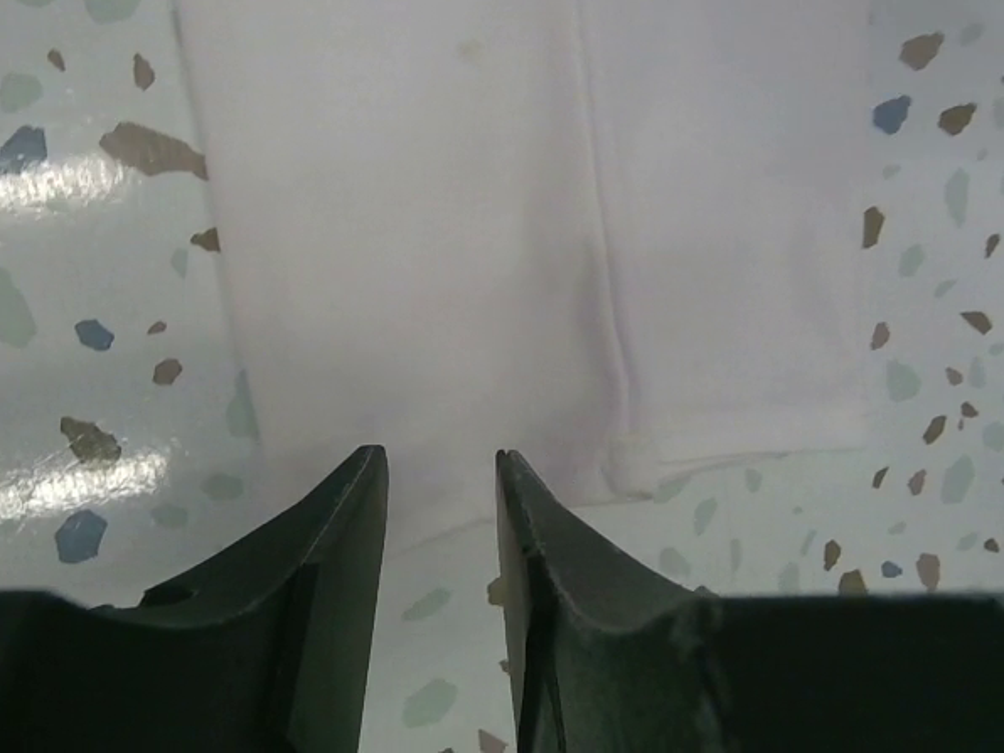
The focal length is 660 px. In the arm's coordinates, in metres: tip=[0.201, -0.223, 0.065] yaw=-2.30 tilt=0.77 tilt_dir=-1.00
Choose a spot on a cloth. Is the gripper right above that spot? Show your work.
Cloth: at (534, 187)
Where the gripper would land: (399, 415)
Error right in the image ≈ 0.042 m
Error up in the image ≈ 0.071 m
Image right, in the arm's axes = (cos(yaw), sin(yaw)) = (cos(-2.30), sin(-2.30)) = (-0.666, -0.746)
Image up, in the arm's axes = (-sin(yaw), cos(yaw)) = (0.746, -0.666)
Move = error right · image right + error up · image up = 0.042 · (-0.666, -0.746) + 0.071 · (0.746, -0.666) = (0.025, -0.079) m
Goal = tip + move = (0.201, -0.223) + (0.025, -0.079) = (0.226, -0.302) m
Distance to move = √(0.025² + (-0.079)²) = 0.083 m
Lined up (within 0.02 m)? 0.083 ≥ 0.02, so no
